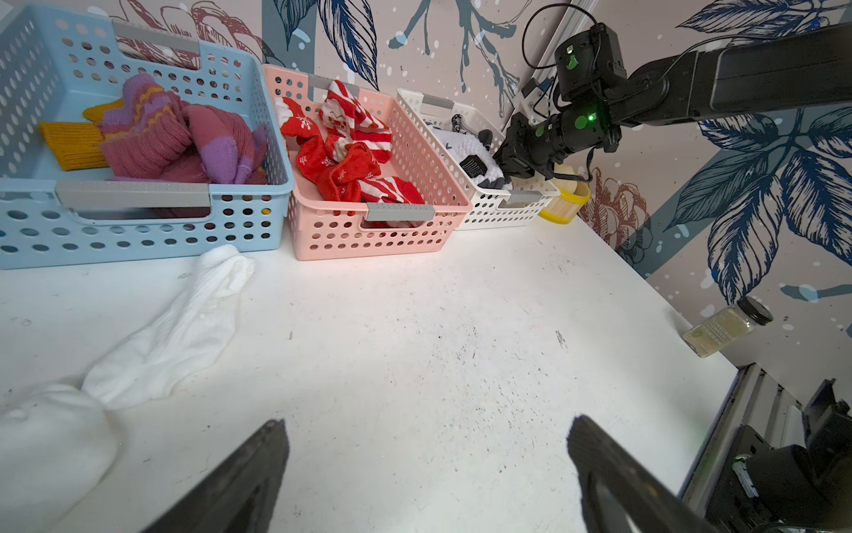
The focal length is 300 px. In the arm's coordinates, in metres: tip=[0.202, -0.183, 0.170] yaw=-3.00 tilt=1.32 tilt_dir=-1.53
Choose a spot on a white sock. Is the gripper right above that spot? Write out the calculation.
White sock: at (184, 322)
Spot straight below the gripper: (334, 523)
Error right in the image ≈ -0.137 m
Error up in the image ≈ 0.098 m
Image right, in the arm's axes = (cos(yaw), sin(yaw)) = (cos(-3.00), sin(-3.00)) = (-0.990, -0.141)
Image up, in the arm's axes = (-sin(yaw), cos(yaw)) = (0.141, -0.990)
Move = error right × image right + error up × image up = -0.137 × (-0.990, -0.141) + 0.098 × (0.141, -0.990) = (0.149, -0.078) m
Target = tip + move = (0.202, -0.183) + (0.149, -0.078) = (0.351, -0.261) m
Length of the move = √(0.149² + (-0.078)²) = 0.168 m
Lined up (within 0.02 m)? 0.168 ≥ 0.02, so no
